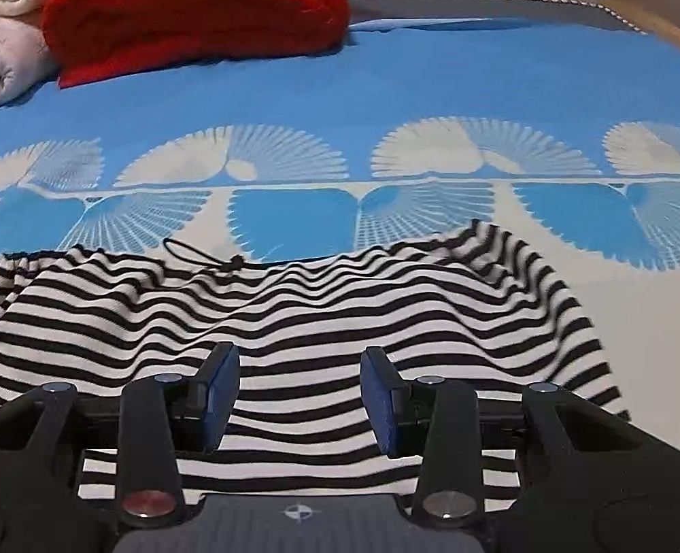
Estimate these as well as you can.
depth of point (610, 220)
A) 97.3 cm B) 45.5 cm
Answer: B
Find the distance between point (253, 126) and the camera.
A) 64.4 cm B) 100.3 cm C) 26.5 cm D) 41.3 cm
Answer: A
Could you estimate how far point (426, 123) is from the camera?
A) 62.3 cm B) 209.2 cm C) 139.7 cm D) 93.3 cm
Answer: A
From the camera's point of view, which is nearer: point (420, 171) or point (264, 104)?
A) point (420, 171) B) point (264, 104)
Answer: A
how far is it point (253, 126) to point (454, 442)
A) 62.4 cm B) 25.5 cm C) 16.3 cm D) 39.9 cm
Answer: A
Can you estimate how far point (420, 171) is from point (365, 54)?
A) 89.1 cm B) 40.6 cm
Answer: B
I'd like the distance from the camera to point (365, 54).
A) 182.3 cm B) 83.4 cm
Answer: B
